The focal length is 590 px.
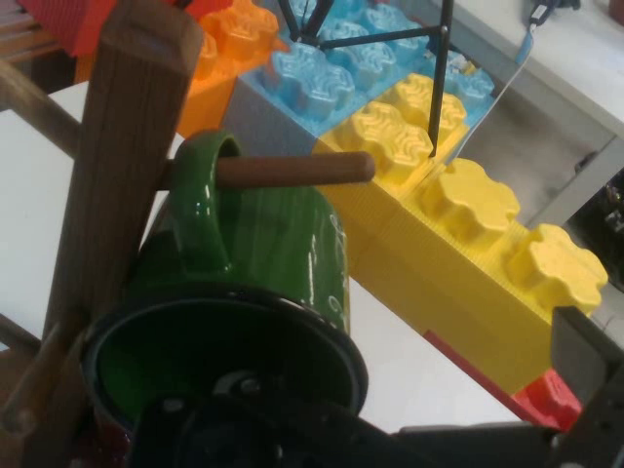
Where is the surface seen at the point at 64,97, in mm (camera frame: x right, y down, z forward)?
(-223, -122, 535)

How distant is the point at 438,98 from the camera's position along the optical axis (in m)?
0.889

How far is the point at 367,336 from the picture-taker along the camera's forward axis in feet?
1.700

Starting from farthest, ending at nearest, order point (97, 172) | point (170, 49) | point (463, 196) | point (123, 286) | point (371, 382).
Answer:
point (463, 196), point (371, 382), point (123, 286), point (97, 172), point (170, 49)

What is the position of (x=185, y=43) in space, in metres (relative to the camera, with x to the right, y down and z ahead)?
(-0.031, -0.046, 0.145)

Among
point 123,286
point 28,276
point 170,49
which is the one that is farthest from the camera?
point 28,276

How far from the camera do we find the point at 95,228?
0.581 feet

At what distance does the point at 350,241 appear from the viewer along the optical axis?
92.6 cm

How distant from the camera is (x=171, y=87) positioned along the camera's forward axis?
14.5 cm

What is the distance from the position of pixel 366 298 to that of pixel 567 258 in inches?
16.72

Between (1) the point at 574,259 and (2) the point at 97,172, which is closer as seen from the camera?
(2) the point at 97,172

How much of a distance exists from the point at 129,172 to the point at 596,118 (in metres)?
1.184

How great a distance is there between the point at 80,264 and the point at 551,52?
4.034ft

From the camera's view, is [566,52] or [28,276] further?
[566,52]

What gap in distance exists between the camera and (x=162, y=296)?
16.7 cm

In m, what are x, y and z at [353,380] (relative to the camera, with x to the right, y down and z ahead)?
(0.013, 0.047, 0.187)

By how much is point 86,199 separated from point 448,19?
76.9 centimetres

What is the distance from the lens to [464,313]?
2.878 feet

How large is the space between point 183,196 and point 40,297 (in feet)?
0.994

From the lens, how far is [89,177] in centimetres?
16.3

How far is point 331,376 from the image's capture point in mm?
198

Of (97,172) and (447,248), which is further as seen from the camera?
(447,248)

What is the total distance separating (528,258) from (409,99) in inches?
12.38
